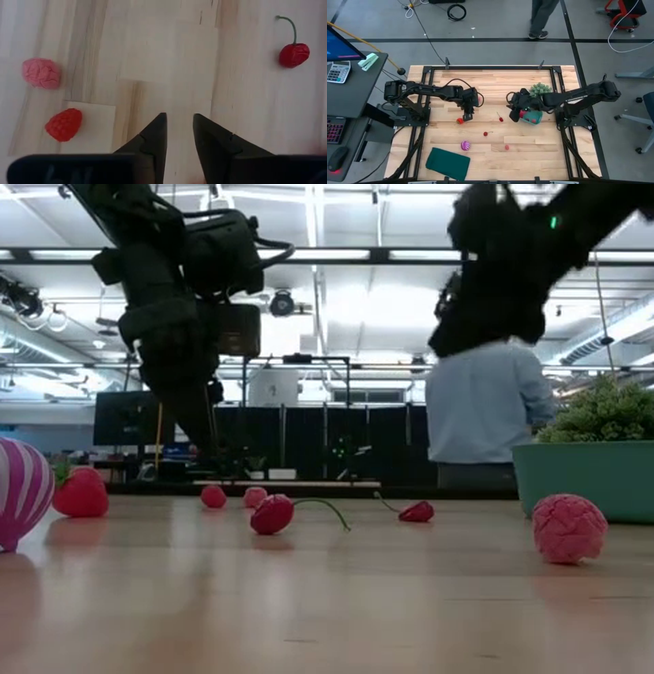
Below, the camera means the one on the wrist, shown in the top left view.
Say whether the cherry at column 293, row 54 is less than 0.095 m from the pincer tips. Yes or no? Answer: no
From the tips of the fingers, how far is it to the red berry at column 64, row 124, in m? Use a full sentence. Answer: Distance from the claw tips to the red berry at column 64, row 124 is estimated at 0.090 m.
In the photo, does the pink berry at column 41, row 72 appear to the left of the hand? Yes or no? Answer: yes
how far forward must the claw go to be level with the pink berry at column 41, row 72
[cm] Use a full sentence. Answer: Along the tool axis, the pink berry at column 41, row 72 sits beyond the tool tip by 2.7 cm.
